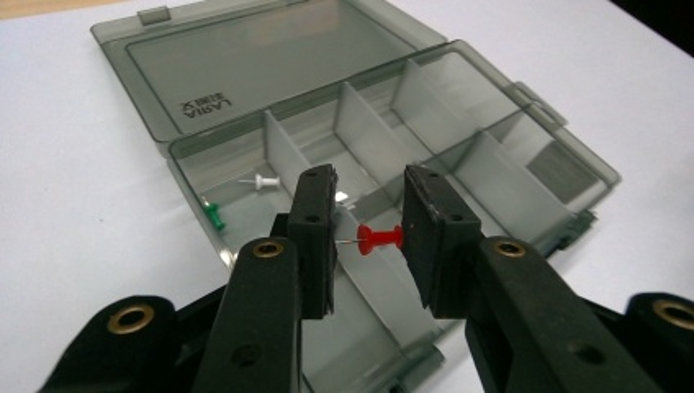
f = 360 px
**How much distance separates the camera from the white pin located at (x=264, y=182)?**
19.4 cm

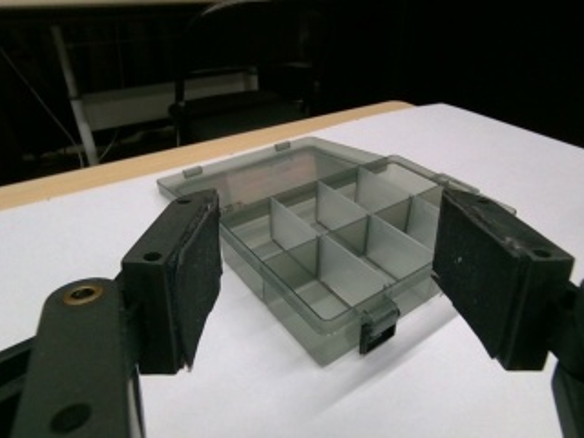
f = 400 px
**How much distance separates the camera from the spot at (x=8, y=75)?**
148.7 cm

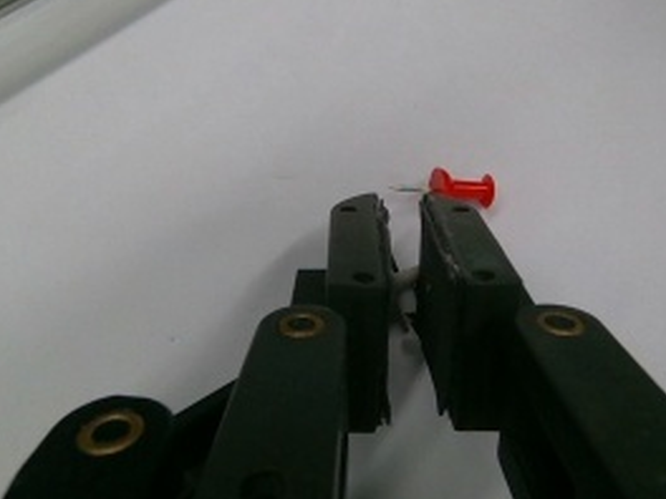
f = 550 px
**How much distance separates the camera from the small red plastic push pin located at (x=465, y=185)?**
11.9 cm

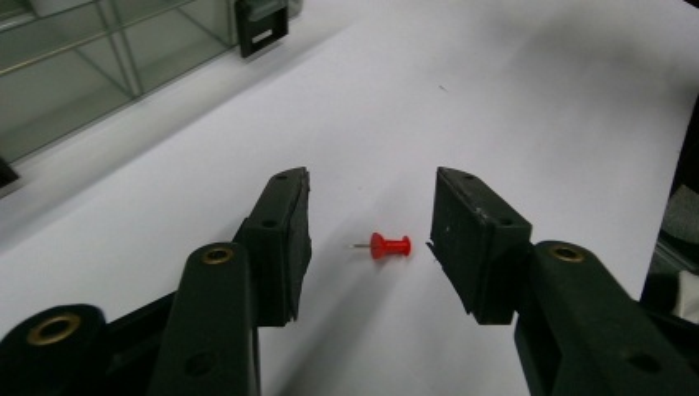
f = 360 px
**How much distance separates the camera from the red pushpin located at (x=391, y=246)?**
12.6 cm

